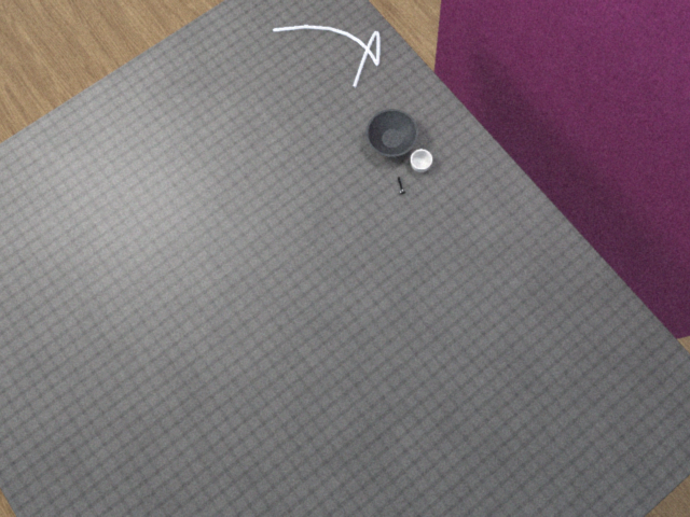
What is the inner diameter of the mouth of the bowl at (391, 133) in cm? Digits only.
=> 7.7
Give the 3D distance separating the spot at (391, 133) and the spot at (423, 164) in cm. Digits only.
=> 7.4
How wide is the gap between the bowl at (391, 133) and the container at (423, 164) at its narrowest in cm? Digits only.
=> 0.8
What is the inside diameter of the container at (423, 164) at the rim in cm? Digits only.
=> 3.0
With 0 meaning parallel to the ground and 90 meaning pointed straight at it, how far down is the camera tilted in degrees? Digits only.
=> 74
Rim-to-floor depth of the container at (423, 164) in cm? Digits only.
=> 1.5
